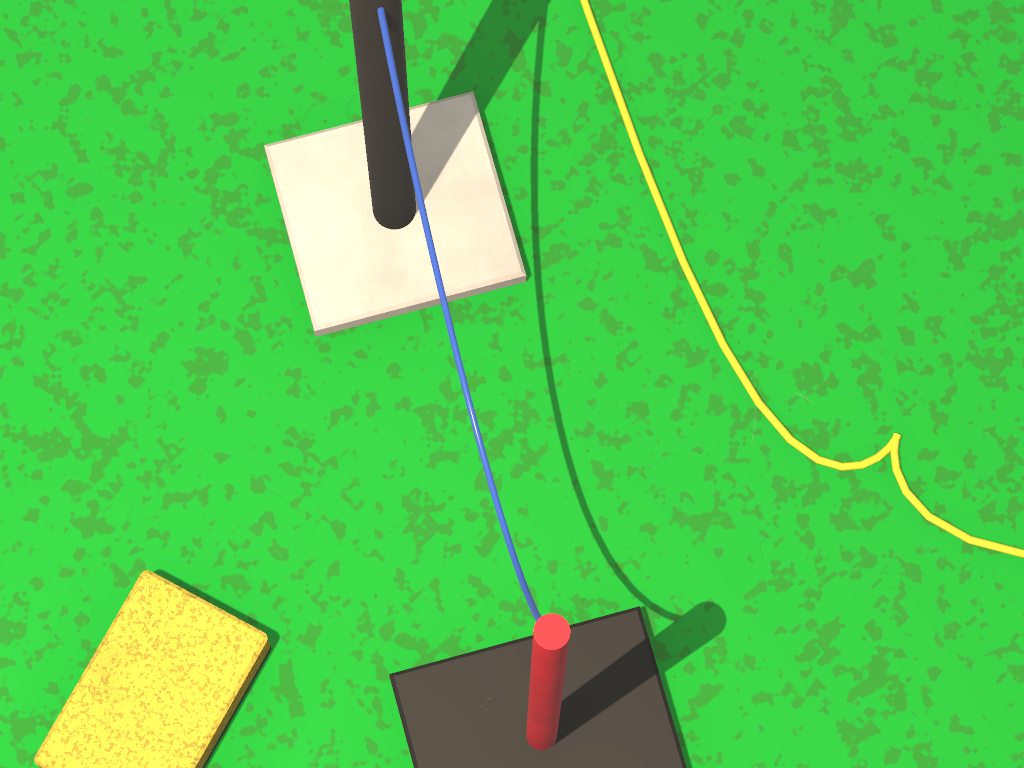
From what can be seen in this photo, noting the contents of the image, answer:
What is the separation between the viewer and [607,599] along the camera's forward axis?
5.361 feet

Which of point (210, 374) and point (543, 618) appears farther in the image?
point (210, 374)

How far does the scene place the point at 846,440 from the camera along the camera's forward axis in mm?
1655

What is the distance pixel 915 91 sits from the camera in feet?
5.586

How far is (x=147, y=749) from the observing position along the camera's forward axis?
158.4cm

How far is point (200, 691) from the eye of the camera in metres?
1.591

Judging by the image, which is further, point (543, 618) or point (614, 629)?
point (614, 629)

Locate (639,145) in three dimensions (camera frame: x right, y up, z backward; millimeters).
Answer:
(65, 122, -1690)

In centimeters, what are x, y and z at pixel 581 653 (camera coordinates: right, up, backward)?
(3.4, -13.1, -161.2)

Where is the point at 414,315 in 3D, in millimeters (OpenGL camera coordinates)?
(-49, 35, -1671)

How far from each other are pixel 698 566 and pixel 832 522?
7.1 centimetres

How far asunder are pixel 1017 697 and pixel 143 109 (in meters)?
0.533

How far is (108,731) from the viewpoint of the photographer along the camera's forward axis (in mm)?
1586

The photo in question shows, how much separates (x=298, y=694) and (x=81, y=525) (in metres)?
0.138

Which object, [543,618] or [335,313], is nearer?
[543,618]

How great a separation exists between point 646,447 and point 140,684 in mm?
278

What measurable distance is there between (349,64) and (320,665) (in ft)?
1.028

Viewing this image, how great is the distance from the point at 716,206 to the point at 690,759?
0.930ft

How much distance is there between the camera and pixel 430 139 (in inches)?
66.09

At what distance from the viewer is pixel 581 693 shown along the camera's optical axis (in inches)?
63.27

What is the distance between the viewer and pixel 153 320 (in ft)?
5.476
